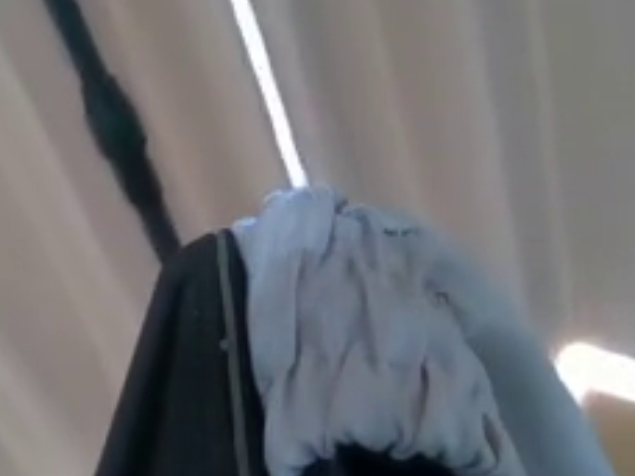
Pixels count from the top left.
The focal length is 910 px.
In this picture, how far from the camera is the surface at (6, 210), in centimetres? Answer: It's about 98.6 centimetres away.
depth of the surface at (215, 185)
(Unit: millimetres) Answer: The surface at (215, 185) sits about 1014 millimetres away.
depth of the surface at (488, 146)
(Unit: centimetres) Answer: Roughly 102.0 centimetres.
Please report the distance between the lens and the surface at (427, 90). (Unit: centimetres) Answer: The surface at (427, 90) sits about 97.9 centimetres away.
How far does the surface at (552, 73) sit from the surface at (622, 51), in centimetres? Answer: I'd say 6.7 centimetres.
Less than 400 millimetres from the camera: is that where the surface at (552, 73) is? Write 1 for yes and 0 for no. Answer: 0
